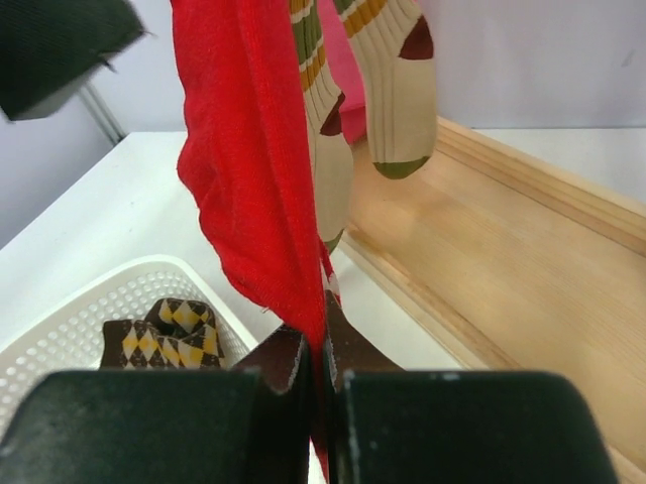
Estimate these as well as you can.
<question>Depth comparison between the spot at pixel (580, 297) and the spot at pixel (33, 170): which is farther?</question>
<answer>The spot at pixel (33, 170) is the farther one.</answer>
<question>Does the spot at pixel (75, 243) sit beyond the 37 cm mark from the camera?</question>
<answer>Yes.</answer>
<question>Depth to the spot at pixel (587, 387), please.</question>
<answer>32.4 cm from the camera.</answer>
